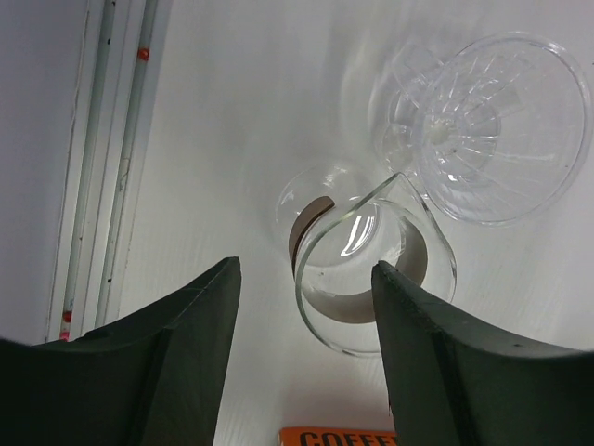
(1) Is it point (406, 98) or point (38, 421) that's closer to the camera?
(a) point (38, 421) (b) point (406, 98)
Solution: (a)
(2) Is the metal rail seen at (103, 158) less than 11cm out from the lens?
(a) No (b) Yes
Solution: (a)
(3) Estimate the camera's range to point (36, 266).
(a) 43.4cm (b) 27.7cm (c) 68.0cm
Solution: (b)
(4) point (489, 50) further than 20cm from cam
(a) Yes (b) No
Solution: (a)
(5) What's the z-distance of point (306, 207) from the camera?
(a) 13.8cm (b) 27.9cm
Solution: (b)
